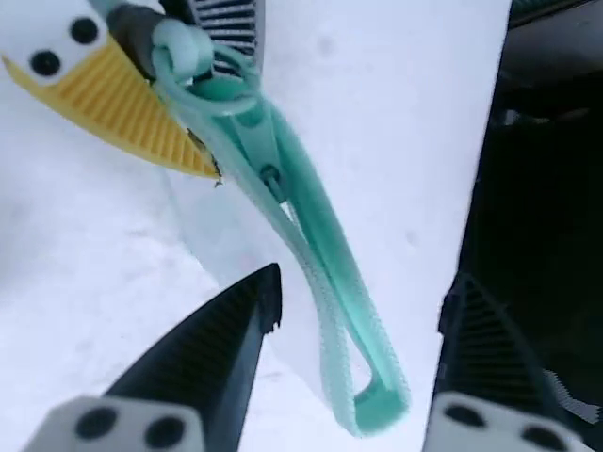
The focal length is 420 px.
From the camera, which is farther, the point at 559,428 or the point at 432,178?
the point at 432,178

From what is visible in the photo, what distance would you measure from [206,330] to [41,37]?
7.9 centimetres

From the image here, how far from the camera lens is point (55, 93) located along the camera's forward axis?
4.19 inches

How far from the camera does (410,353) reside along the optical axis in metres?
0.491

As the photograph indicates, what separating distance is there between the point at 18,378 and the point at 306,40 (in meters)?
0.312

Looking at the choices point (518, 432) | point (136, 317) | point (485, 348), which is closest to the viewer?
point (518, 432)

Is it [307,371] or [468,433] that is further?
[307,371]

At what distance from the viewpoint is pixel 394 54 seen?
41.2 centimetres

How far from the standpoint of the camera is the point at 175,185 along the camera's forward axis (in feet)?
0.962

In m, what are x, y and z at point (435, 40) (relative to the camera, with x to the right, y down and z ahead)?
(0.132, -0.194, 0.445)

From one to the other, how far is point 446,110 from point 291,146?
39.2 centimetres

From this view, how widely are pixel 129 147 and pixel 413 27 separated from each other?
0.373 meters

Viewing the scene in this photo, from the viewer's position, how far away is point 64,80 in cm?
10.7

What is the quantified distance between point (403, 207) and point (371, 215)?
0.048 meters

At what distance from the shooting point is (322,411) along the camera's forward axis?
0.419 metres

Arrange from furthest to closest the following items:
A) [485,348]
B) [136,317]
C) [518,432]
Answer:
[136,317] → [485,348] → [518,432]

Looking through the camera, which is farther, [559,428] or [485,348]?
[485,348]

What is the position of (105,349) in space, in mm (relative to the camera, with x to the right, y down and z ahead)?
(-136, 82, 284)

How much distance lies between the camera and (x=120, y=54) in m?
0.115

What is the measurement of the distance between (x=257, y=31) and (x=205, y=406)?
0.106 metres

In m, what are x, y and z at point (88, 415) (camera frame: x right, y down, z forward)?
(-0.037, 0.032, 0.072)

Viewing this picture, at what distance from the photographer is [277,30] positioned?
1.081 feet

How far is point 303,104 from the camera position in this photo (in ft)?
1.167
